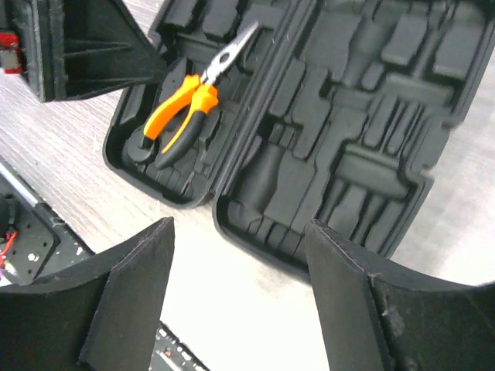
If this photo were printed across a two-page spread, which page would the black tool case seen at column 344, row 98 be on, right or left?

Right

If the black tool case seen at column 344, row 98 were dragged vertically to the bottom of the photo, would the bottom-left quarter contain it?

No

